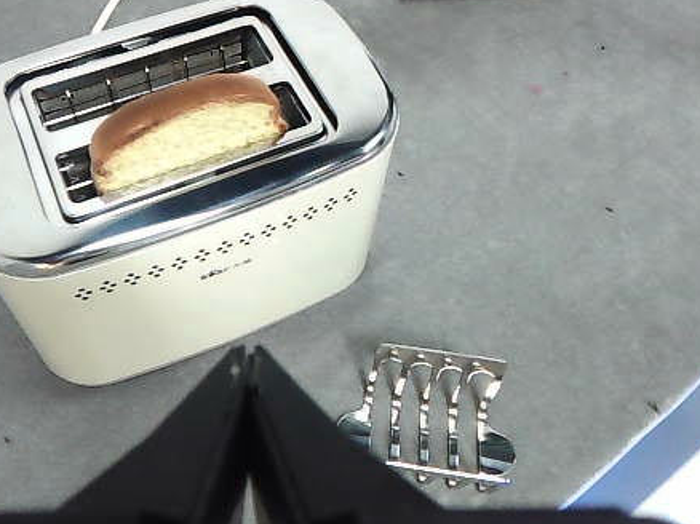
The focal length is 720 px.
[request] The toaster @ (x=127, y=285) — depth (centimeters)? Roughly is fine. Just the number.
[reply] 38
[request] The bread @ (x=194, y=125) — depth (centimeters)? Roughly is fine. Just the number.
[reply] 37
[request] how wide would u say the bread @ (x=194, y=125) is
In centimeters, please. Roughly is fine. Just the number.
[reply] 4
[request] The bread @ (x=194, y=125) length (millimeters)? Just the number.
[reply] 101
